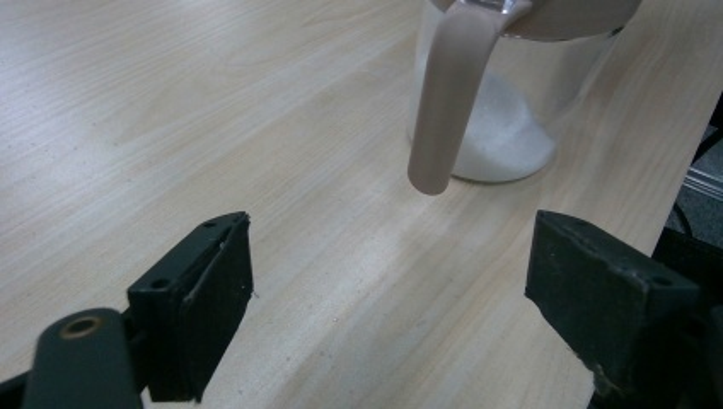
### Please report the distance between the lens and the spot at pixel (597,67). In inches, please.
roughly 5.9 in

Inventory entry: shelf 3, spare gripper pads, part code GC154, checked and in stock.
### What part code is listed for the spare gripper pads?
GC154

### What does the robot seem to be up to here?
It seems to be reaching toward a handled container with its gripper open.

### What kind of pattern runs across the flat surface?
Pale streaky wood grain

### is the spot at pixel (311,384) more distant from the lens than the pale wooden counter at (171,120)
nope

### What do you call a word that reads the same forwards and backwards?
A palindrome

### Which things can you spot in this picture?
Gripper jaws, a handled container, a wooden surface

